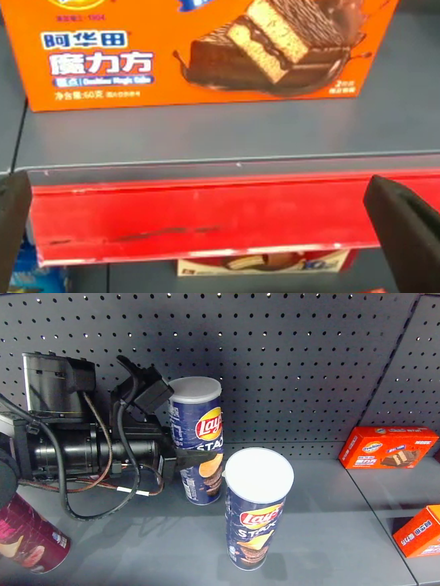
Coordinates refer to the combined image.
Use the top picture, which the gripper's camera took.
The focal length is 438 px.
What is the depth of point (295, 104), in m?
0.230
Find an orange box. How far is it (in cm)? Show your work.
Location: (199, 28)
Opposite edges: (8, 37), (382, 37)
Size in the image = 382 - 8 = 374 px
Real size ~ 17.3 cm
Distance = focal length * real size / size in the image = 438 * 17.3 / 374 = 20.3 cm
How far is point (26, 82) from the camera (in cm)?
21.1
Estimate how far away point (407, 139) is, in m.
0.215
